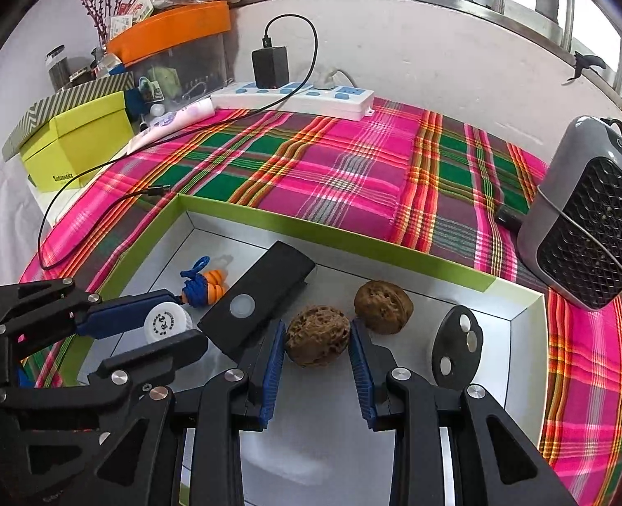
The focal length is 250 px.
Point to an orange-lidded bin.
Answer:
(171,39)

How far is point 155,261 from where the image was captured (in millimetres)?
150

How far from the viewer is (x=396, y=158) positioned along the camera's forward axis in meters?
0.232

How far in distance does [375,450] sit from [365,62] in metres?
0.521

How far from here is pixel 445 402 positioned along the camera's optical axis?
0.063m

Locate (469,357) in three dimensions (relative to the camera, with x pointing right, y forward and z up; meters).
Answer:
(0.079, 0.100, -0.051)

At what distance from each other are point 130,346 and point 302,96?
33.1cm

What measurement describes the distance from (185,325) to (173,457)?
2.69 inches

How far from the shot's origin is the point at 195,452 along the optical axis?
0.141 feet

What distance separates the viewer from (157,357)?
85 mm

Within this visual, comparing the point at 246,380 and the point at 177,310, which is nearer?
the point at 246,380

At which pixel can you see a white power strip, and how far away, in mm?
(299, 95), 293 mm

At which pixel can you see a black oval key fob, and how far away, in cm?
[458,349], 10.0 cm

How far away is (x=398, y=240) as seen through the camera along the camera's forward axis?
0.165 metres

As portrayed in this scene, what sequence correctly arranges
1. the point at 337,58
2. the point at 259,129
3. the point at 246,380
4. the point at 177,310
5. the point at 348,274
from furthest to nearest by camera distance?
1. the point at 337,58
2. the point at 259,129
3. the point at 348,274
4. the point at 177,310
5. the point at 246,380

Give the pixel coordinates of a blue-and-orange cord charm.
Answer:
[204,287]

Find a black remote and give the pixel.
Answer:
(258, 300)

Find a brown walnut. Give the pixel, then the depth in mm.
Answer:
(318, 341), 102 mm

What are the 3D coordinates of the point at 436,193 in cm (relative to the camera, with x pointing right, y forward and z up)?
(10.8, 19.8, 5.2)

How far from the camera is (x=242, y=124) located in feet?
0.984

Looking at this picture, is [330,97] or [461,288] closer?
[461,288]

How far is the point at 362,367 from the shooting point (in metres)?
0.084

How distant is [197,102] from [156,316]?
336 millimetres
